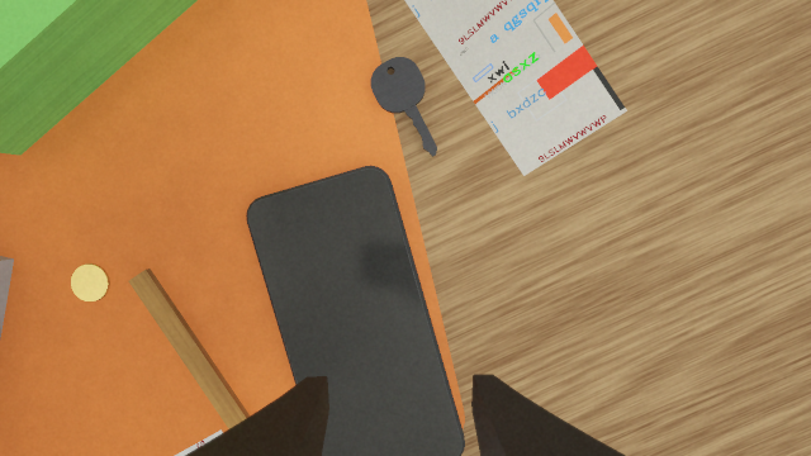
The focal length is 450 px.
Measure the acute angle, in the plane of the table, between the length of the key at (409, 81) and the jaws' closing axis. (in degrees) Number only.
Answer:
63
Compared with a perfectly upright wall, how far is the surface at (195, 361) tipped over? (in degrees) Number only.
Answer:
90
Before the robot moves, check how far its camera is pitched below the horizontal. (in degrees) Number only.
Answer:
87
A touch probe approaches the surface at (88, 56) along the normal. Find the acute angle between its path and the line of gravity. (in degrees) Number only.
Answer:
90
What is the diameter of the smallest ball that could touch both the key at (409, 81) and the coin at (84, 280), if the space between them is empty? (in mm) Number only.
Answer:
173
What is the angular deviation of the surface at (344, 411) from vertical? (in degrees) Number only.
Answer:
90
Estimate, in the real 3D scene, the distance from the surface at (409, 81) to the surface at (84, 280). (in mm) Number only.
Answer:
204
